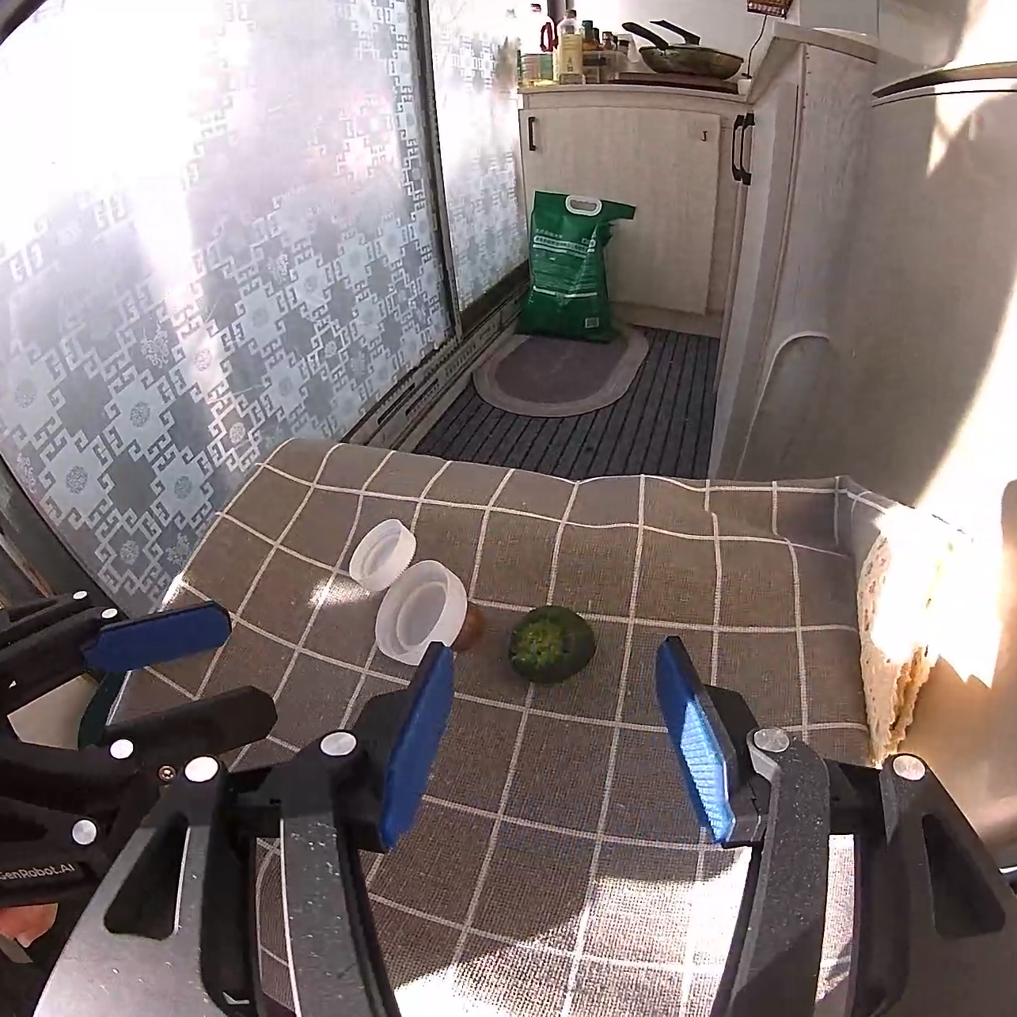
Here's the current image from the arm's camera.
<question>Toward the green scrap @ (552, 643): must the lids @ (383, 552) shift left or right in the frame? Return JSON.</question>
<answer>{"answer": "right"}</answer>
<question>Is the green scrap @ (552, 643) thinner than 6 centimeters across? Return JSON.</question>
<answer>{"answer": true}</answer>
